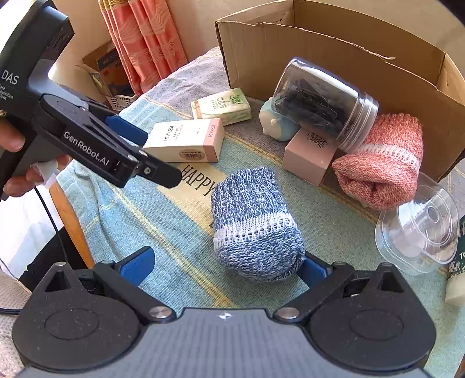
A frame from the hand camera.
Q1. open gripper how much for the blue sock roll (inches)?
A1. 2.0 in.

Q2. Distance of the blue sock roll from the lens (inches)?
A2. 5.1 in.

